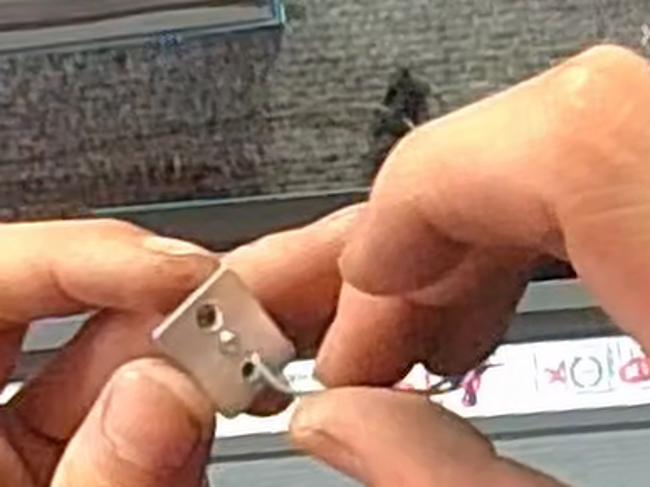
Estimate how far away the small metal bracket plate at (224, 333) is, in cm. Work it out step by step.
Opposite edges: (184, 300), (285, 410)
True size ~ 2.4 cm
Apparent size = sqrt((285 - 184)**2 + (410 - 300)**2) = 149 px
Focal length ~ 1220 px
Depth = focal length * true size / apparent size = 1220 * 2.4 / 149 = 19.7 cm
